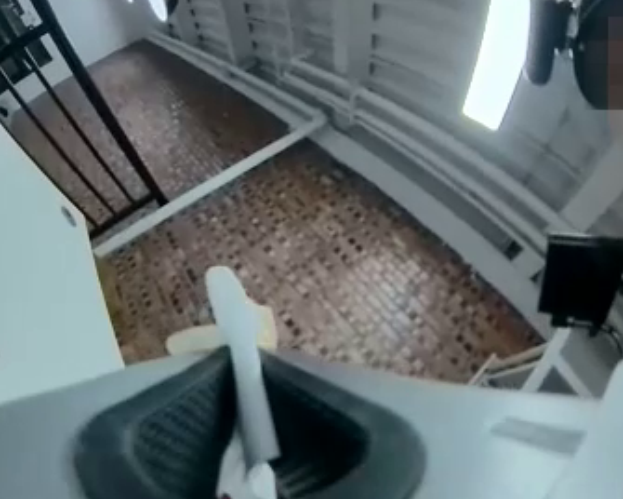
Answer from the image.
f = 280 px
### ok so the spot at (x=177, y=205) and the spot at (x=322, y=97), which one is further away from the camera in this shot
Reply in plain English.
Looks like the spot at (x=322, y=97).

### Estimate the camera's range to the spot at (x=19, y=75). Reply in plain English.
It's 8.3ft away.

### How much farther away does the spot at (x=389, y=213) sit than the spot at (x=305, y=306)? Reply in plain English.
Around 1.1ft, I think.

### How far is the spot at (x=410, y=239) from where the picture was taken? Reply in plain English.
Its depth is about 6.0ft.

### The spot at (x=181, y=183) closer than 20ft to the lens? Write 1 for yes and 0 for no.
1

